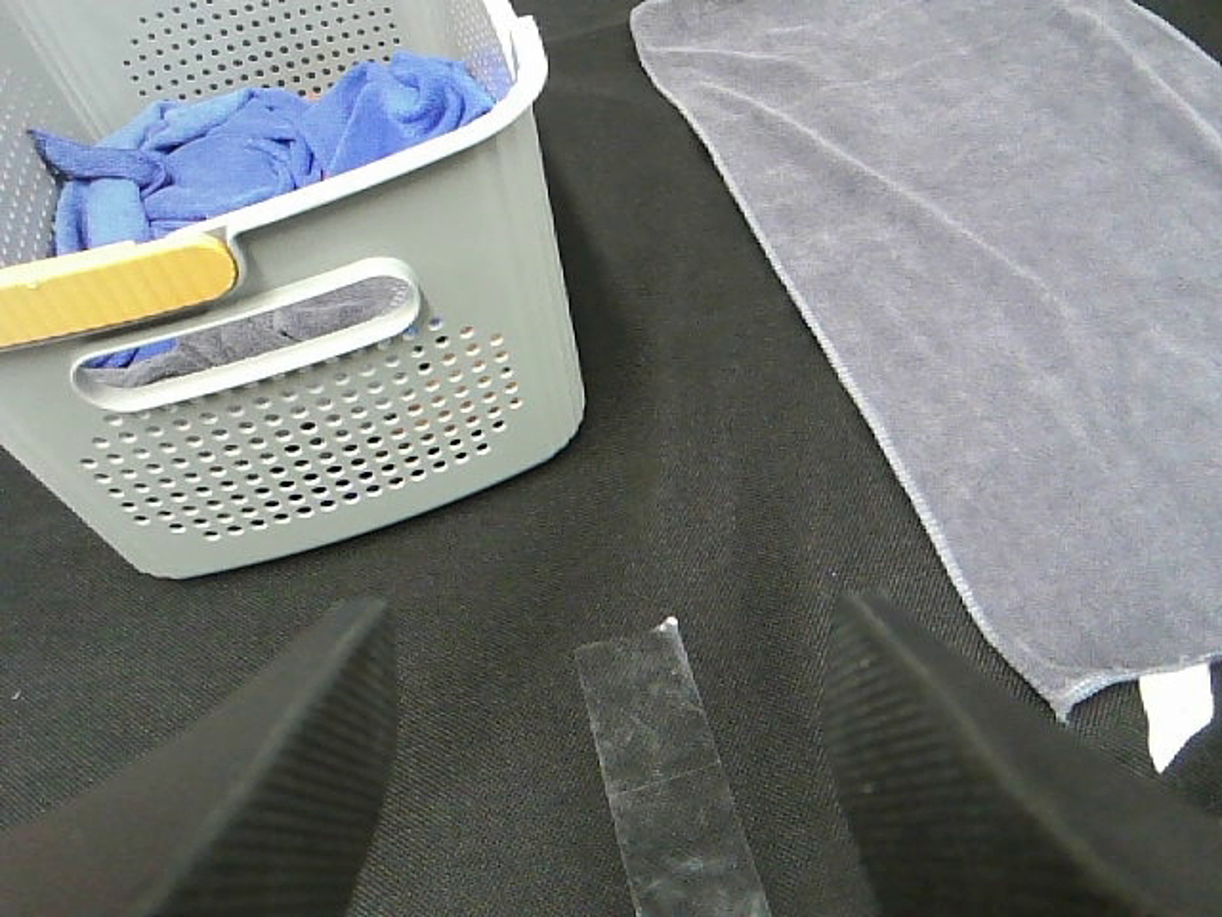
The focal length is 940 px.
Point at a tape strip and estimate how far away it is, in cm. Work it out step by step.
Pixel: (661, 765)
Edge pixels: (609, 802), (722, 766)
Span in pixels = sqrt((722 - 609)**2 + (802 - 766)**2) = 119 px
True span ~ 4.4 cm
Distance from the camera = focal length * true span / span in pixels = 940 * 4.4 / 119 = 34.8 cm
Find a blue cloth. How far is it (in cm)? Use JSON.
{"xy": [270, 125], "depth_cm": 55.1}
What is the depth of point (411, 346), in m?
0.36
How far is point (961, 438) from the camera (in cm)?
43.9
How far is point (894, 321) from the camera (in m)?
0.49
